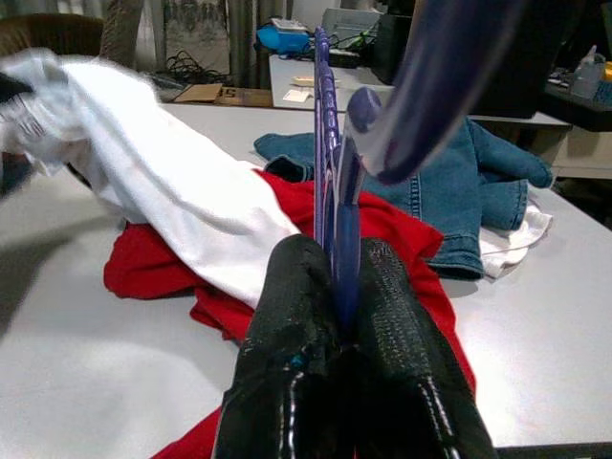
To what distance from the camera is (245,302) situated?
0.264 metres

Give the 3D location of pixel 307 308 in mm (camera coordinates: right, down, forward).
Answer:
(0, 12, 61)

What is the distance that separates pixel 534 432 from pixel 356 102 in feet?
0.834

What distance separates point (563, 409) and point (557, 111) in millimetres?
853

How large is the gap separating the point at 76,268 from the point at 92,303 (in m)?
0.050

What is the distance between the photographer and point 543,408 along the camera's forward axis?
0.249 m

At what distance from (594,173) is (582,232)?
2.009ft

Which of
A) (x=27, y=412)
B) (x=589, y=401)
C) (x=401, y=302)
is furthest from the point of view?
(x=589, y=401)

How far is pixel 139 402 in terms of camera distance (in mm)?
229

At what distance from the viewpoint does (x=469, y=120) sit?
452mm

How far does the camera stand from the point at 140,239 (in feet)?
0.993

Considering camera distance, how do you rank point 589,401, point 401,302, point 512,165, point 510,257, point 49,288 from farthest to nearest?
point 512,165 > point 510,257 > point 49,288 > point 589,401 > point 401,302

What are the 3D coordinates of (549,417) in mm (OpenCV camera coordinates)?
(153, 116, 245)

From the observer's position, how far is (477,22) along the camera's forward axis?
0.134 feet

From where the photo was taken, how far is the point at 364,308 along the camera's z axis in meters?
0.066

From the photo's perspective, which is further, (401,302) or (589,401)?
(589,401)

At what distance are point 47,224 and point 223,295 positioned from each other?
0.711 feet

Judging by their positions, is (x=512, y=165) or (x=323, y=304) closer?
(x=323, y=304)

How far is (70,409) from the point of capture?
223mm

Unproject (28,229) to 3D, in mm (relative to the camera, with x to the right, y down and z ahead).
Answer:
(-256, -1, 364)

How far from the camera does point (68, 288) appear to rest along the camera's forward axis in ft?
0.994

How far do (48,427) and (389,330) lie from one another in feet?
0.767

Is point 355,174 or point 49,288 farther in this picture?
point 49,288
